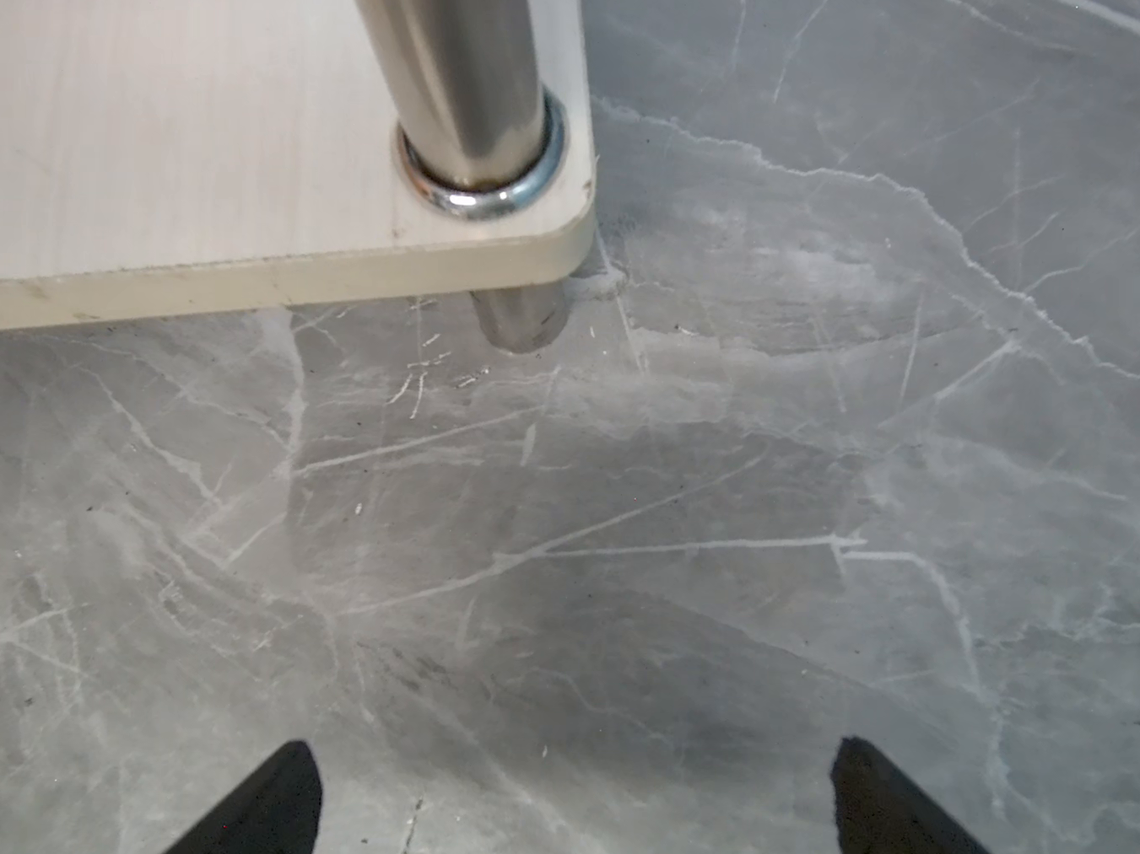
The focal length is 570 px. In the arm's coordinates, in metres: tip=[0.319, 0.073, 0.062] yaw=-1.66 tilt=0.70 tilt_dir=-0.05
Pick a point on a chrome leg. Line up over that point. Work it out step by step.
Chrome leg: pixel (467, 71)
Spot straight below the gripper: (574, 706)
Gap right in the image ≈ -0.012 m
Gap up in the image ≈ 0.093 m
Image right, in the arm's axes = (cos(yaw), sin(yaw)) = (cos(-1.66), sin(-1.66)) = (-0.089, -0.996)
Image up, in the arm's axes = (-sin(yaw), cos(yaw)) = (0.996, -0.089)
Move = gap right × image right + gap up × image up = -0.012 × (-0.089, -0.996) + 0.093 × (0.996, -0.089) = (0.094, 0.004) m
Target = tip + move = (0.319, 0.073) + (0.094, 0.004) = (0.413, 0.077) m
Distance to move = √(0.094² + 0.004²) = 0.094 m
Already lined up (within 0.02 m)? 0.094 ≥ 0.02, so no
